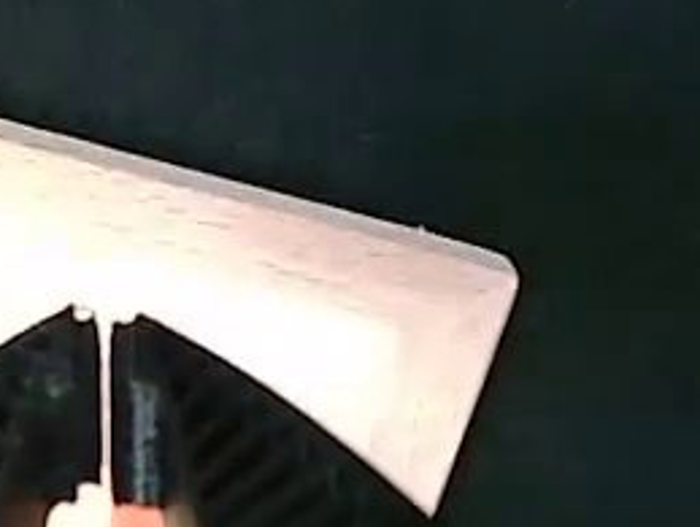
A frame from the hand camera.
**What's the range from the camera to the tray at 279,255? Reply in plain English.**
The depth is 170 mm.

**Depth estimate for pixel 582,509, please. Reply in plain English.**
The depth is 190 mm.

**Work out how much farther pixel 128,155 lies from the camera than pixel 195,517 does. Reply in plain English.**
62 mm farther.

